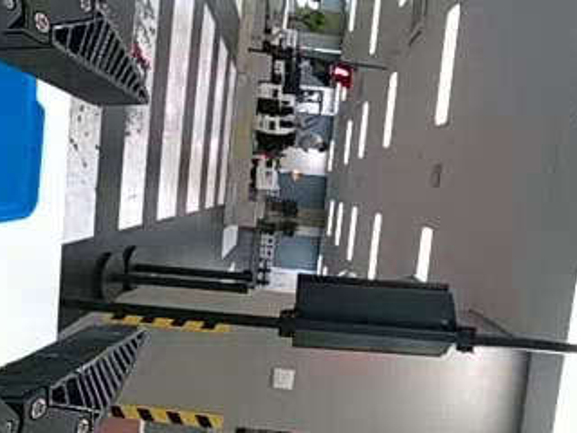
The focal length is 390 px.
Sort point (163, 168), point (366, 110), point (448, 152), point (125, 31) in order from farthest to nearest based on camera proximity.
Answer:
point (366, 110) > point (448, 152) > point (163, 168) > point (125, 31)

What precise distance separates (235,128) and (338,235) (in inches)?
170.97

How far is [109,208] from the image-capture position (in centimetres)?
237.5

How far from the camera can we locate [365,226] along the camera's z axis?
7.35 m

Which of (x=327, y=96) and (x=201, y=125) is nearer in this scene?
(x=201, y=125)

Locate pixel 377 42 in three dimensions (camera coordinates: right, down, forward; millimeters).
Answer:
(1862, -3637, 8085)

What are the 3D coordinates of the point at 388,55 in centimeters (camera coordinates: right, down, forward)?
(182.1, -294.3, 705.7)

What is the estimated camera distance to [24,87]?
15.24 inches

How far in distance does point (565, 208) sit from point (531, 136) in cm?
65.0

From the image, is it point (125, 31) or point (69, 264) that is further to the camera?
point (125, 31)

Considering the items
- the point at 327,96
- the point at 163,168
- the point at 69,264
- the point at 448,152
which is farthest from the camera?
the point at 327,96

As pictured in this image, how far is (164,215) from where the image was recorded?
344.0cm

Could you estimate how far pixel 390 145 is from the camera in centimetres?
644.0

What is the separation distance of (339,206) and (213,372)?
8.25m

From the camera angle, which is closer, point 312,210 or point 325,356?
point 325,356

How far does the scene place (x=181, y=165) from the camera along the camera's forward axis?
12.404 ft

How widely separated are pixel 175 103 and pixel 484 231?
282.9 cm

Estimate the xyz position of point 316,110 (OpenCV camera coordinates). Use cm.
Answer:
(85.6, -323.2, 1191.6)

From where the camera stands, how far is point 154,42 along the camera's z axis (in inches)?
109.24

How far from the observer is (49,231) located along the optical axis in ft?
1.83

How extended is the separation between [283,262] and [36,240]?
11710mm

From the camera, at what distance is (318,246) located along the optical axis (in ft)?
40.02

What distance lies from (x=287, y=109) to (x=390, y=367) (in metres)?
8.15
